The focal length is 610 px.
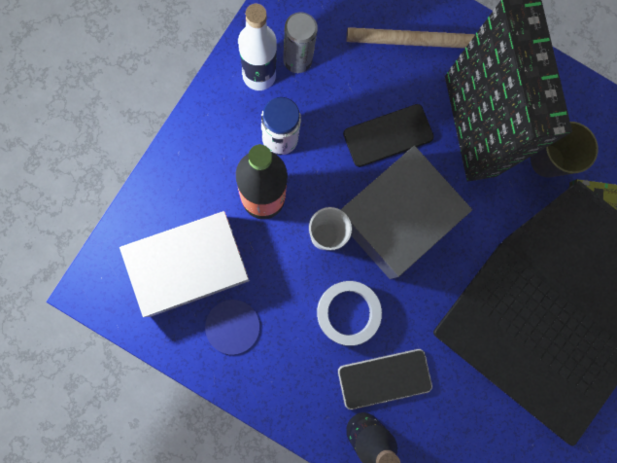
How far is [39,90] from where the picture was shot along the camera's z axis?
191.1cm

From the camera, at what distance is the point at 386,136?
1100 mm

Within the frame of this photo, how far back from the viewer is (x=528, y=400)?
1.052 m

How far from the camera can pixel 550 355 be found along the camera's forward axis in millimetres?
1063

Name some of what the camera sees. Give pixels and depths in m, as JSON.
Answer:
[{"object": "cup", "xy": [329, 229], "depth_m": 1.077}, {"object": "jar", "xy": [281, 125], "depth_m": 0.959}, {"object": "box", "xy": [184, 265], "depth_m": 1.003}, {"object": "bottle", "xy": [261, 182], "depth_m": 0.853}]

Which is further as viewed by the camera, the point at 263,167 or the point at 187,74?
the point at 187,74

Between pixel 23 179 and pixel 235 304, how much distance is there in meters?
1.145

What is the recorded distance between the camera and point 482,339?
3.480 feet

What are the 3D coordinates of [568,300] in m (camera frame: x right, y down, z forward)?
(0.457, 0.120, 1.078)

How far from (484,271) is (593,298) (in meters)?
0.187

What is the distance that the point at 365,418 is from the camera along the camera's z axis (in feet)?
3.239

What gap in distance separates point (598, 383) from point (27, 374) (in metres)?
1.526

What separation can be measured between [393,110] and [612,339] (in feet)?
1.832

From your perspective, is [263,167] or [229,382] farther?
[229,382]

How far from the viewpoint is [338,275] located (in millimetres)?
1072

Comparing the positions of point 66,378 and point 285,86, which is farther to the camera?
point 66,378

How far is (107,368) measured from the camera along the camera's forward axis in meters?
1.818

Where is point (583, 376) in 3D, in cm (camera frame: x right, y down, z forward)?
(47.5, 25.1, 106.2)
